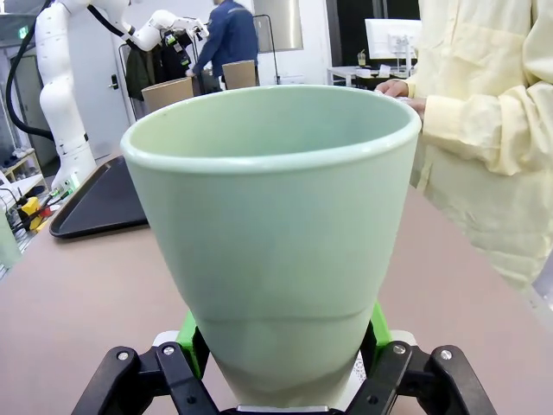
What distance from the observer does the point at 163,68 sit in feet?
11.279

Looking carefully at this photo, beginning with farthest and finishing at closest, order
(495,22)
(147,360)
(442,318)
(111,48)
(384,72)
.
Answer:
(111,48), (384,72), (495,22), (442,318), (147,360)

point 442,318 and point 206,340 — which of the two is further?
point 442,318

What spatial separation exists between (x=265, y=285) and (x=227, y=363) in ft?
0.162

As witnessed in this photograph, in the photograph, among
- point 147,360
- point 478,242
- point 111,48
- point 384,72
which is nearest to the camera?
point 147,360

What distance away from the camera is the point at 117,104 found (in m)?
3.802

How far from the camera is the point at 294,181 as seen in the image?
0.177ft

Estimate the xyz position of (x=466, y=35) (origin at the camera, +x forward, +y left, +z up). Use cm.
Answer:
(40.4, -32.5, 31.3)

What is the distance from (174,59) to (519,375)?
4.120 meters

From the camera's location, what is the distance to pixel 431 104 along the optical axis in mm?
441

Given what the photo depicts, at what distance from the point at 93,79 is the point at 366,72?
3562 mm

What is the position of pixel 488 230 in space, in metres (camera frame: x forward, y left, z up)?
(0.480, -0.385, -0.023)

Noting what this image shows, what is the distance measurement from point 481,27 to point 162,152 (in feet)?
1.823

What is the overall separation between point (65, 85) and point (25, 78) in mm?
5385

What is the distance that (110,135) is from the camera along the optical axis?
397.7 cm

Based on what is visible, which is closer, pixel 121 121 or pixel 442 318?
pixel 442 318

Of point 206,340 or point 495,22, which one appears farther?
point 495,22

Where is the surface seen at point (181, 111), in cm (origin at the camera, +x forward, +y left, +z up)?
(9.7, 3.2, 3.5)

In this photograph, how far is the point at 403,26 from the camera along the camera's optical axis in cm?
248.4

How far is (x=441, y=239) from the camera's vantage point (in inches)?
11.76

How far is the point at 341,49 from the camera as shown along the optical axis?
4041 mm

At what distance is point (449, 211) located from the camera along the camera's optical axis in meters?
0.534

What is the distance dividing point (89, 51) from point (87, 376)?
4.686 meters
